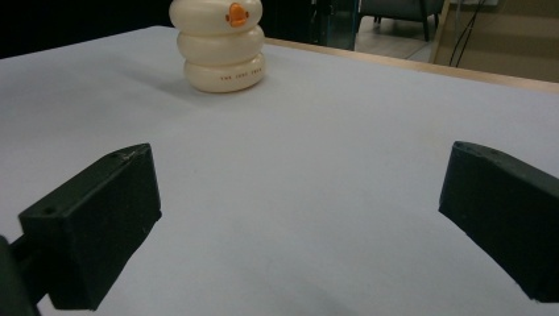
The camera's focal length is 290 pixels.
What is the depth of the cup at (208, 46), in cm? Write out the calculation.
Real span ≈ 9.3 cm
Opposite edges: (178, 46), (261, 46)
Apparent span = 261 - 178 = 83 px
Distance from the camera = focal length · real span / apparent span = 290 · 9.3 / 83 = 32.5 cm
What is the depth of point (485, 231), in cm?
7.6
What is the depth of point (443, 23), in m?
1.287
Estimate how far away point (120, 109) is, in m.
0.319
